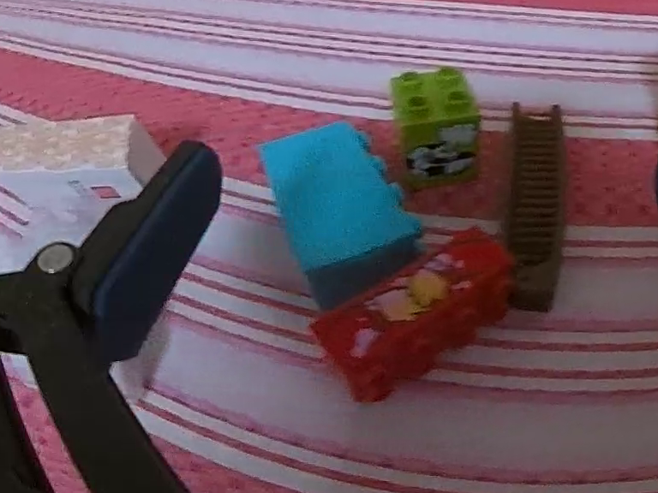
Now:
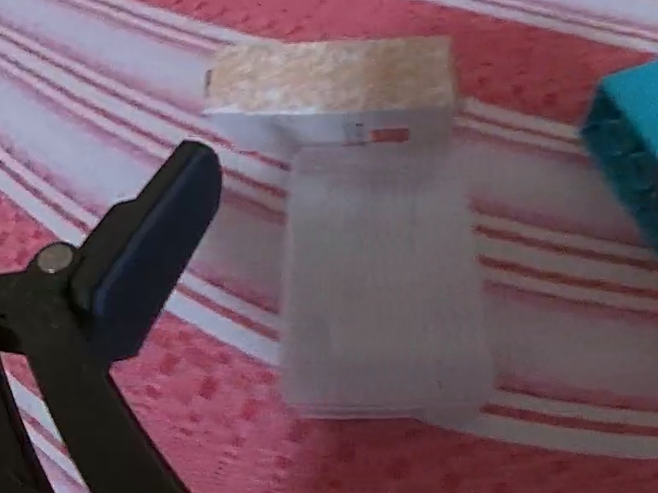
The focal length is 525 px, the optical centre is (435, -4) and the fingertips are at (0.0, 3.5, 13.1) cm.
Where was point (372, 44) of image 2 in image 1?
[90, 122]
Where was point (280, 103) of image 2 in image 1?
[23, 165]
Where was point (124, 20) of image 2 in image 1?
out of view
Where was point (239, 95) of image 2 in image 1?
[3, 159]
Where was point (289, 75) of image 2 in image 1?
[31, 145]
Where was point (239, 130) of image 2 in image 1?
[18, 186]
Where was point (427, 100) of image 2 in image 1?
[107, 162]
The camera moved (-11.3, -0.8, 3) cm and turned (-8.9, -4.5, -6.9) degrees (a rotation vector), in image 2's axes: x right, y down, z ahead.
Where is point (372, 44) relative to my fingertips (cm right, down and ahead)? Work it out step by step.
Same point in image 1: (90, 122)
Lens distortion: too large to triangulate
Depth ≈ 15.9 cm
Right of the camera = (x - centre x) · depth / focal length = (372 - 435) · 15.9 / 525 = -1.9 cm
Down from the camera = (y - centre y) · depth / focal length = (44 - (-4)) · 15.9 / 525 = 1.5 cm
Offset = (right, down, depth) - fingertips = (-1.9, 1.5, 15.9) - (0.0, 3.5, 13.1) = (-1.9, -2.0, 2.8) cm
Between the fingers? no
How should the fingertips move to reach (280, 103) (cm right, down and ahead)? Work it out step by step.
Same point in image 1: (23, 165)
Lens distortion: too large to triangulate
Depth ≈ 14.4 cm
Right of the camera ≈ -4.5 cm
Down from the camera ≈ 3.1 cm
Offset = (right, down, depth) - fingertips = (-4.5, 3.1, 14.4) - (0.0, 3.5, 13.1) = (-4.5, -0.4, 1.3) cm
Between the fingers? maybe
